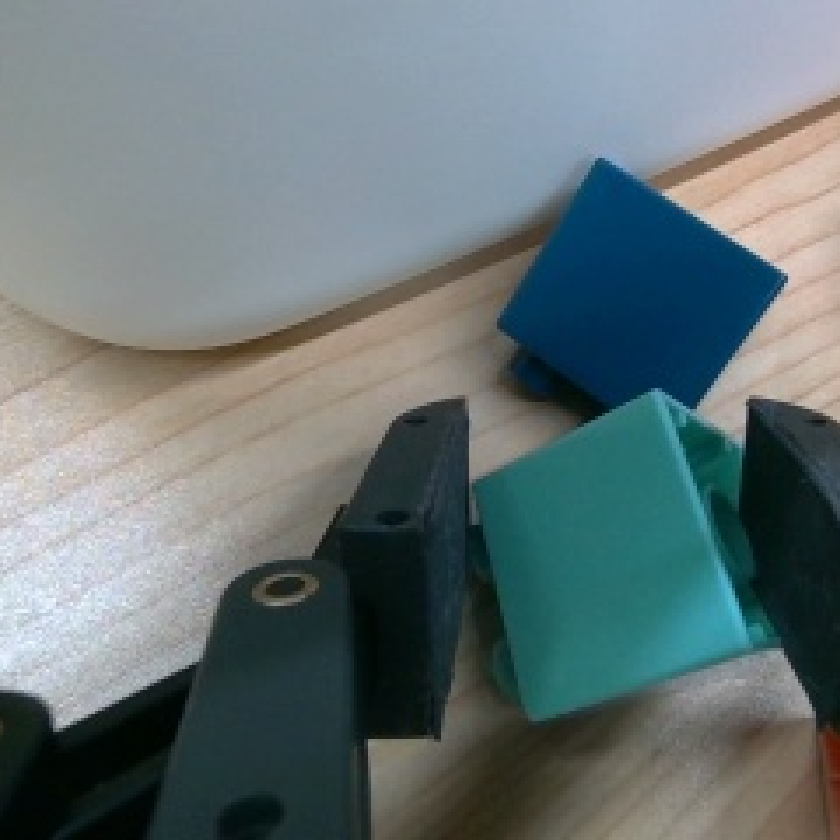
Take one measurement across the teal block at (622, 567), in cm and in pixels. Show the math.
Real span ≈ 2.8 cm
Edges: (577, 432), (660, 681)
Span in the image = √((660 − 577)² + (681 − 432)²) = 262 px
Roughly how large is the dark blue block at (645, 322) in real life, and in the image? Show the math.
Real span ≈ 3.0 cm
Edges: (540, 255), (720, 370)
Span in the image = √((720 − 540)² + (370 − 255)²) = 214 px
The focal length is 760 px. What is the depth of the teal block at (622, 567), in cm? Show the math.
Distance from the camera = focal length × real span ÷ span in the image = 760 × 2.8 ÷ 262 = 8.1 cm
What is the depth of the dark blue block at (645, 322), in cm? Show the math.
Distance from the camera = focal length × real span ÷ span in the image = 760 × 3.0 ÷ 214 = 10.7 cm
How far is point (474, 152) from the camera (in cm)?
10.0
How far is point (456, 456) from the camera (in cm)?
8.7
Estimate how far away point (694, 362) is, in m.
0.106
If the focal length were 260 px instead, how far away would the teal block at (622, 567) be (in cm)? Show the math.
Distance from the camera = focal length × real span ÷ span in the image = 260 × 2.8 ÷ 262 = 2.8 cm
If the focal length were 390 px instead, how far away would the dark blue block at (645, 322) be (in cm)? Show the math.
Distance from the camera = focal length × real span ÷ span in the image = 390 × 3.0 ÷ 214 = 5.5 cm
